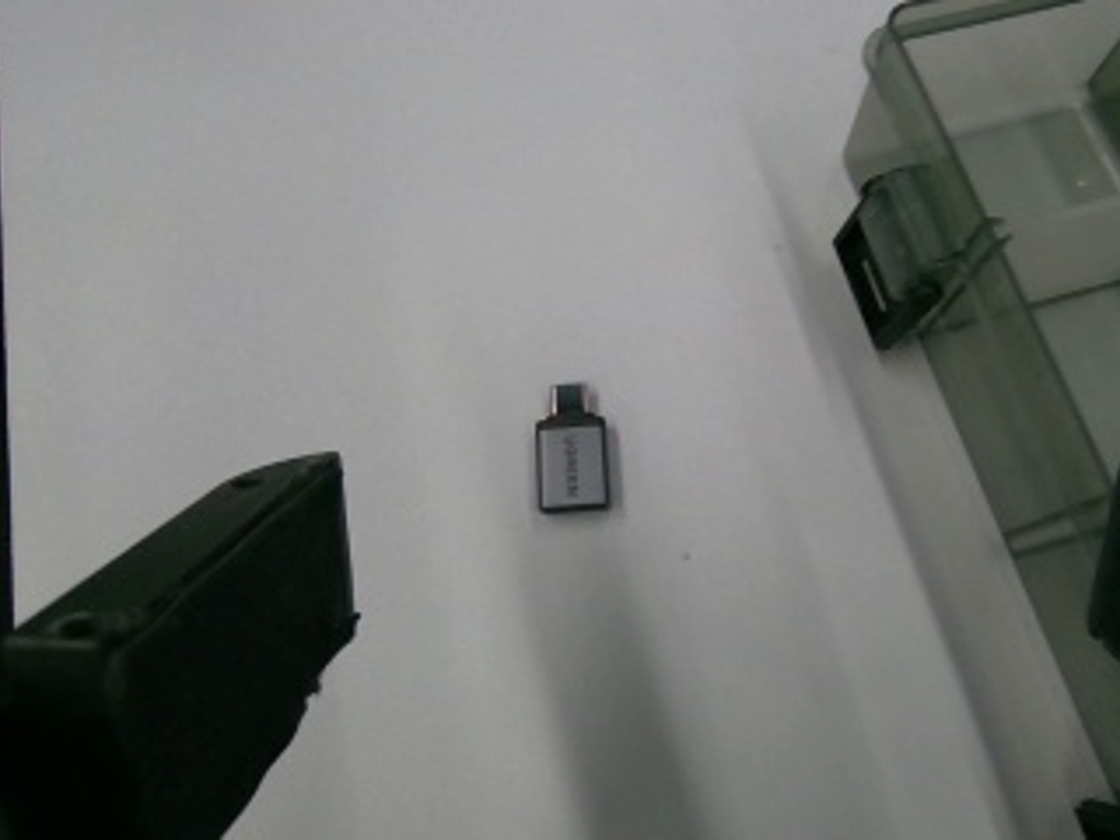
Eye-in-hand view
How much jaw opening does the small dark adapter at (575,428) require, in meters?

0.014 m

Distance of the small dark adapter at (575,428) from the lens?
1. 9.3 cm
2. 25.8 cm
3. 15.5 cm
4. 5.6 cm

3

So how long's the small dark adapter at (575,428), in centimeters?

2.6 cm

